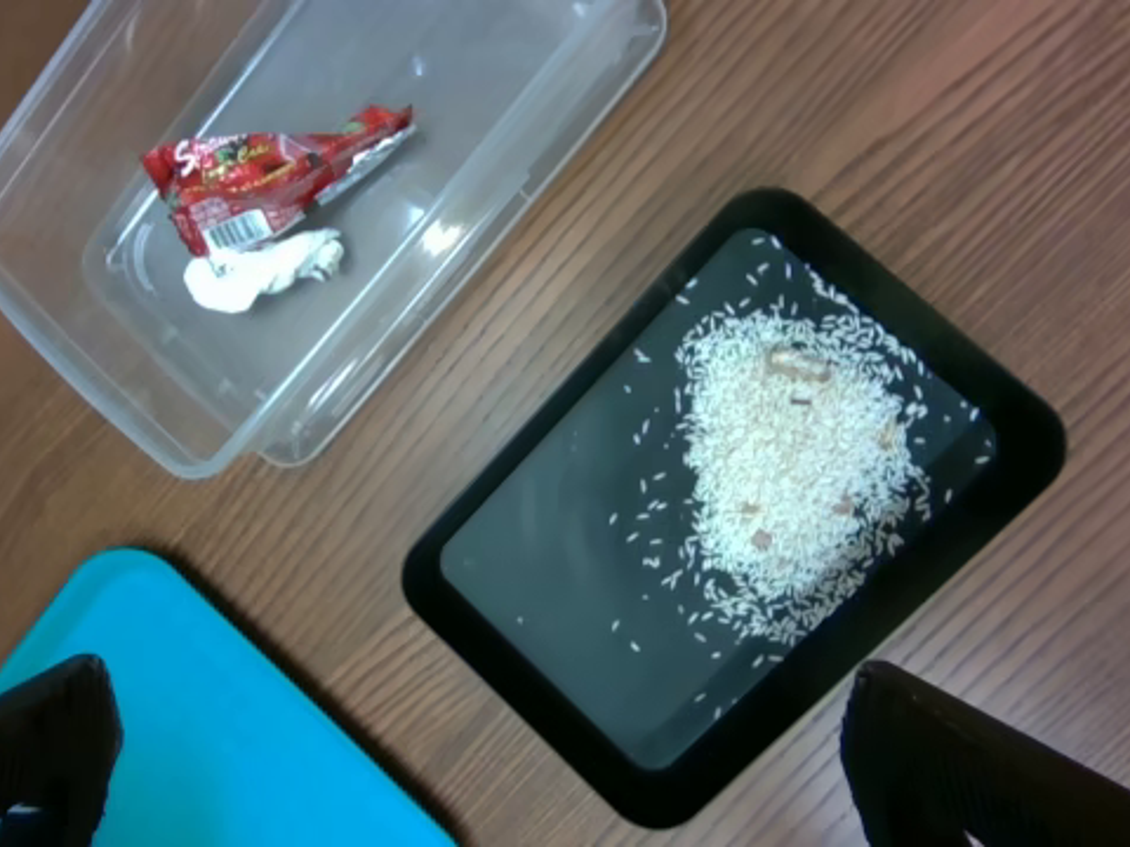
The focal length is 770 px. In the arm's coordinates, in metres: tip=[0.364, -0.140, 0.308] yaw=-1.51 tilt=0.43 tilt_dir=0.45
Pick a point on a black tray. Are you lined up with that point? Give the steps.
Black tray: pixel (657, 716)
Going straight down, the gripper lands at: (580, 465)
Error right in the image: about 0.043 m
Error up in the image: about -0.133 m
Image right, in the arm's axes = (cos(yaw), sin(yaw)) = (cos(-1.51), sin(-1.51)) = (0.061, -0.998)
Image up, in the arm's axes = (-sin(yaw), cos(yaw)) = (0.998, 0.061)
Move = error right * image right + error up * image up = 0.043 * (0.061, -0.998) + (-0.133) * (0.998, 0.061) = (-0.130, -0.051) m
Goal = tip + move = (0.364, -0.140) + (-0.130, -0.051) = (0.234, -0.191) m
Distance to move = sqrt((-0.130)^2 + (-0.051)^2) = 0.140 m
Lined up (within 0.02 m)? 0.140 >= 0.02, so no
